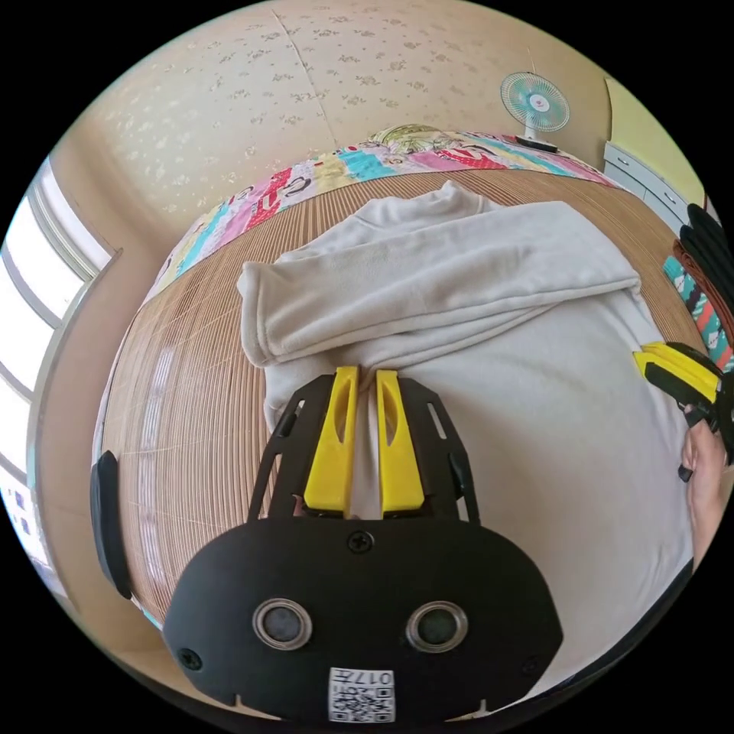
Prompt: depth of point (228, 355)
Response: approx. 10.2 in

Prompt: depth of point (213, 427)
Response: approx. 8.5 in

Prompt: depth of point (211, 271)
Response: approx. 16.6 in

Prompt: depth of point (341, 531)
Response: approx. 1.9 in

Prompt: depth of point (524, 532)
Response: approx. 4.3 in

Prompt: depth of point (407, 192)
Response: approx. 14.1 in

